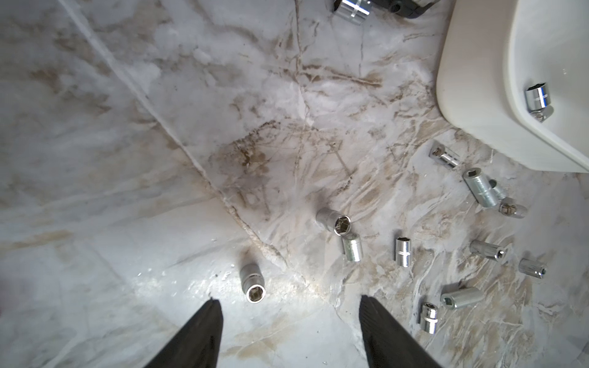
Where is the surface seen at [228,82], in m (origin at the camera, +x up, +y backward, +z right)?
(0.068, -0.150, -0.048)

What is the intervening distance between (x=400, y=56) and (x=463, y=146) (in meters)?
0.123

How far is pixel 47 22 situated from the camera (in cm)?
11.7

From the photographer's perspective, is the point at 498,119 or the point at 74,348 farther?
the point at 498,119

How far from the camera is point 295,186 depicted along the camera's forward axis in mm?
172

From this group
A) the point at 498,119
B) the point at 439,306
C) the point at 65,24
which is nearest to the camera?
the point at 65,24

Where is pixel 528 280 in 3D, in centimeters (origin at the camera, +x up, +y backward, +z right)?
(-13.2, -30.5, 34.4)

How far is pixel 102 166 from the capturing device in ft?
0.420

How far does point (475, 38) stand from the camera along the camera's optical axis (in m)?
0.175

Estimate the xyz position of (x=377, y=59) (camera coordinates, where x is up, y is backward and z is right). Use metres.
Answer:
(0.104, -0.192, 0.074)

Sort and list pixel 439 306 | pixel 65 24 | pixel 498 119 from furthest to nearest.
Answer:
pixel 439 306, pixel 498 119, pixel 65 24

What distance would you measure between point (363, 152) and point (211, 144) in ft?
0.430

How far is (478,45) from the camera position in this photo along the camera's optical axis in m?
0.172

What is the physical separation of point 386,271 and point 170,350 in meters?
0.203

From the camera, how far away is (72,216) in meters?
0.124

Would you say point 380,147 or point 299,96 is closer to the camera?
point 299,96

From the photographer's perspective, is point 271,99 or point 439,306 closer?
point 271,99

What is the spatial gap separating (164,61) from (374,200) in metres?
0.195

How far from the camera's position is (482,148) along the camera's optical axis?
0.250 metres

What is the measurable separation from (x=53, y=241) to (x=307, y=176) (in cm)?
16.9

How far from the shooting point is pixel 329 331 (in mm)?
193

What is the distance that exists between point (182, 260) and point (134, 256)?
3.0 centimetres

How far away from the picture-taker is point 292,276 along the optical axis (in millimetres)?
177
